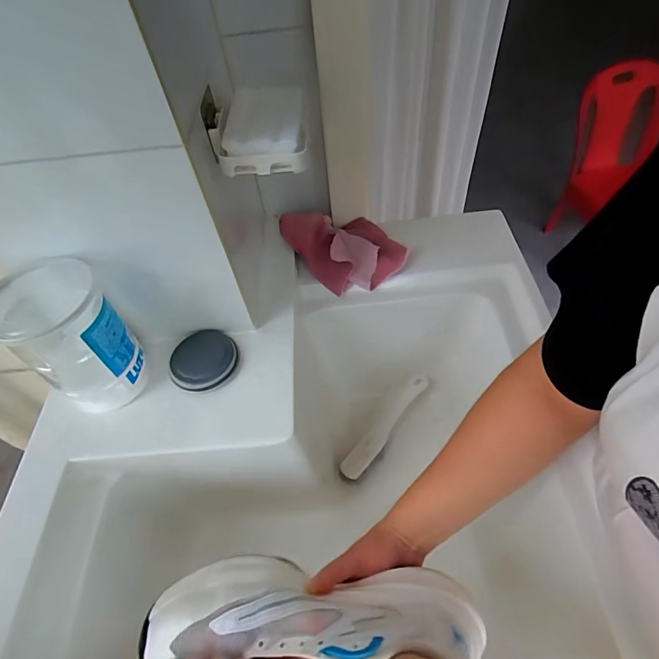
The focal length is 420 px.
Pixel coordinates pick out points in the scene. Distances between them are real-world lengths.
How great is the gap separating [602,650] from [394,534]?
18.9 centimetres

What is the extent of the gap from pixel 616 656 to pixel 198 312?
0.513 metres

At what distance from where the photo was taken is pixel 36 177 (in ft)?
1.173

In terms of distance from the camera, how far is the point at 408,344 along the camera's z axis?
624 millimetres

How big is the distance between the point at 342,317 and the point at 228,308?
173 millimetres

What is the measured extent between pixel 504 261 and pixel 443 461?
319mm

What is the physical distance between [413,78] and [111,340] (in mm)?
892

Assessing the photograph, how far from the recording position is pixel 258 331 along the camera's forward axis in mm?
527

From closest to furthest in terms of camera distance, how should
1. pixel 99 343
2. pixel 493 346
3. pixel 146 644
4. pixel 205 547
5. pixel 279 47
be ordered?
pixel 146 644 < pixel 99 343 < pixel 279 47 < pixel 205 547 < pixel 493 346

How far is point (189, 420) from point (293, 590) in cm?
20.0

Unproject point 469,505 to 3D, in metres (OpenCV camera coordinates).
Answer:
(0.139, 0.175, 0.415)

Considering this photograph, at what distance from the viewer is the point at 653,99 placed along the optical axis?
1.577 m

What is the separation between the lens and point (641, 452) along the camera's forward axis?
0.788 ft

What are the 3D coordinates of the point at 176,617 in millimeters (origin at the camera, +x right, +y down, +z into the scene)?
(-126, 237, 343)

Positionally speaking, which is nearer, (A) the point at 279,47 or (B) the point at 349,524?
(A) the point at 279,47

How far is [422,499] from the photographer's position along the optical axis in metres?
0.426

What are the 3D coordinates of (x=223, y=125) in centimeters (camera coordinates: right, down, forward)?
(-10.1, -19.5, 39.9)

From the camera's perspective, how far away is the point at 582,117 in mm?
1600

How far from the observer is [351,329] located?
618 millimetres

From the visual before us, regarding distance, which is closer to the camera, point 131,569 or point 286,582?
point 286,582

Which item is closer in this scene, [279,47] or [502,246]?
[279,47]

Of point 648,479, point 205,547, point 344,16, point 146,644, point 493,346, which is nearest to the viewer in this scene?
point 648,479

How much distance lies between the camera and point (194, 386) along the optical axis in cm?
47.4
